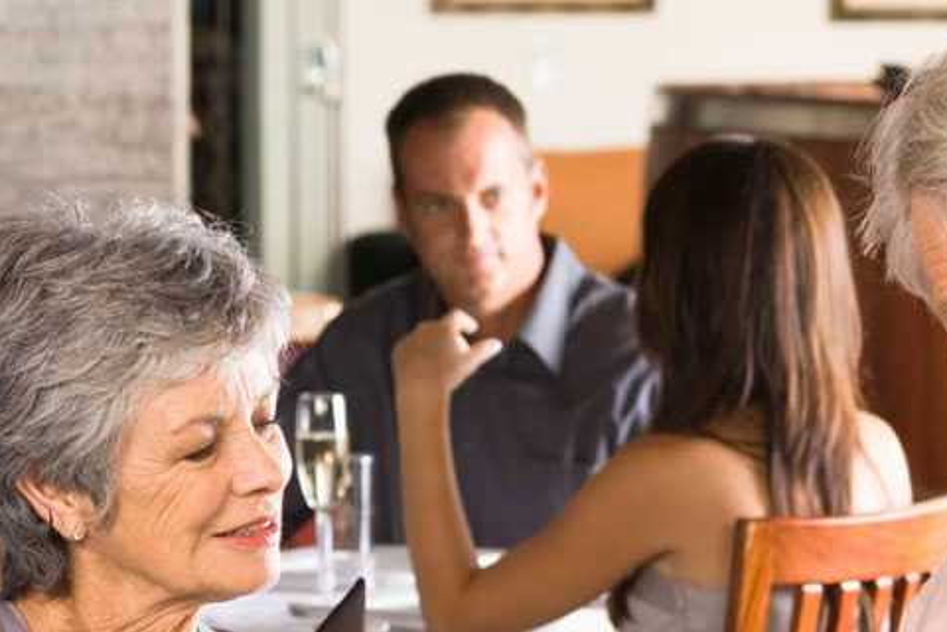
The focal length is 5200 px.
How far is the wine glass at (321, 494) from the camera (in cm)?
591.1
